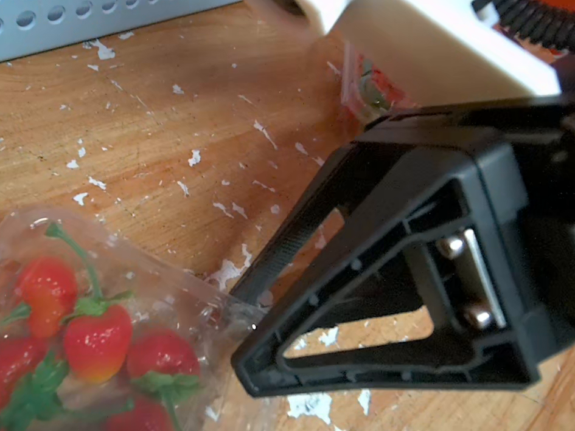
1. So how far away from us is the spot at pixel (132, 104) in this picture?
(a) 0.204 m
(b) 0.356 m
(a)
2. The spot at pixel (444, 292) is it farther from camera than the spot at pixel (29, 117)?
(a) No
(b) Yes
(a)
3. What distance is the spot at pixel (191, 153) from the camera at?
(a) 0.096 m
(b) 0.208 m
(b)
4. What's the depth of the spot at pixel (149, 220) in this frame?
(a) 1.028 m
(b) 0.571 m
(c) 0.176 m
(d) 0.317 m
(c)
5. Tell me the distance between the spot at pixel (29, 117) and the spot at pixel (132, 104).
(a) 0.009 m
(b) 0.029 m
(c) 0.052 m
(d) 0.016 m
(c)
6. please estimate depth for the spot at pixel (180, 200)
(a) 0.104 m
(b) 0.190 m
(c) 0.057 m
(b)
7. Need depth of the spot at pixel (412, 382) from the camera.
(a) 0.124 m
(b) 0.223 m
(a)
